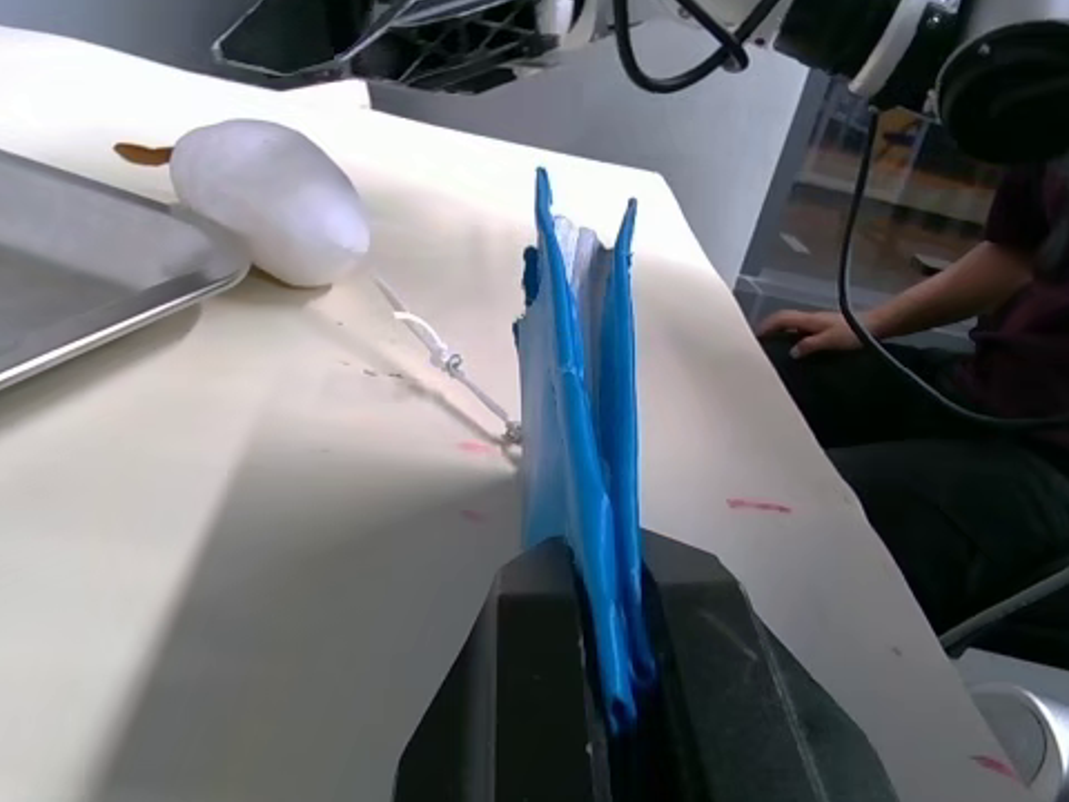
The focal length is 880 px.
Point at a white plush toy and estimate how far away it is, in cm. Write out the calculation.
Position in the image: (257, 179)
Opposite edges: (221, 224), (296, 133)
Apparent size = sqrt((296 - 221)^2 + (224 - 133)^2) = 118 px
Physical size ≈ 4.4 cm
Depth = focal length * physical size / apparent size = 880 * 4.4 / 118 = 32.8 cm
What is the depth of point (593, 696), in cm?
6.8
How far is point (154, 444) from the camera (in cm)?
21.5
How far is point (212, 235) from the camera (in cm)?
29.7
